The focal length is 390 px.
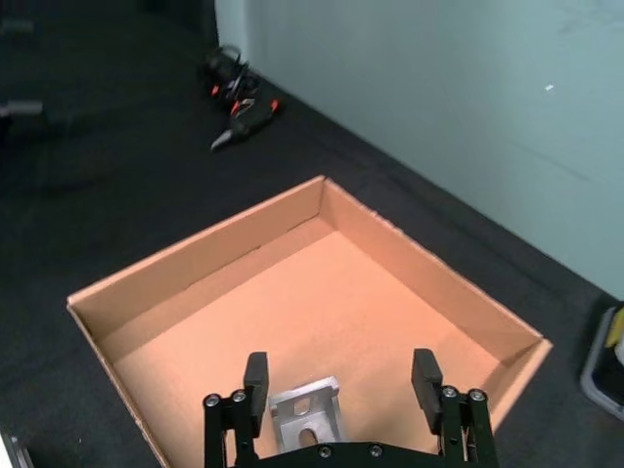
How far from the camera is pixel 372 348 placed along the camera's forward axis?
25.7cm

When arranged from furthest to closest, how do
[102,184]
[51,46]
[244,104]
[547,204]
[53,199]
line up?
[547,204], [51,46], [244,104], [102,184], [53,199]

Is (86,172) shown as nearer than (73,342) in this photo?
No

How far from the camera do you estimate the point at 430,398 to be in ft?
0.465

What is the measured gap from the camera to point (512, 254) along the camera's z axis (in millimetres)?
338

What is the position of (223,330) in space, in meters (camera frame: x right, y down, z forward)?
(-0.058, 0.064, 0.253)

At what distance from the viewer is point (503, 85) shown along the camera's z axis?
56.5 cm

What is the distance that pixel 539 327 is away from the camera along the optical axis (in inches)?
11.33

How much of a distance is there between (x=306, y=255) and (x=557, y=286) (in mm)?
210

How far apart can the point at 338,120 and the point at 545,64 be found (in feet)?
1.407

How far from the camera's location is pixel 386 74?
2.336 ft

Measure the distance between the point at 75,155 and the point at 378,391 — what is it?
34.2 centimetres

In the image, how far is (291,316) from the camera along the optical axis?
26.7cm

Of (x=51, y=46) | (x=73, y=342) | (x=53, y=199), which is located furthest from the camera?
(x=51, y=46)

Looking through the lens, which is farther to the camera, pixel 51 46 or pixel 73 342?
pixel 51 46

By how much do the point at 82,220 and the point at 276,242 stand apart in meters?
0.158

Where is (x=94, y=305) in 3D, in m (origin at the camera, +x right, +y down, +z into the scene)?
(-0.127, 0.042, 0.222)

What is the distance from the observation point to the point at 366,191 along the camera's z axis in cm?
37.8

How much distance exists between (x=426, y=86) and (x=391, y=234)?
47.0 centimetres

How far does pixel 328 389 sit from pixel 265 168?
24.8 cm

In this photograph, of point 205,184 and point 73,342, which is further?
point 205,184

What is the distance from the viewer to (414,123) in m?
0.711

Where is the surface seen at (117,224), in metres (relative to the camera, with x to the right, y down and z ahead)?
(-0.157, -0.008, 0.310)
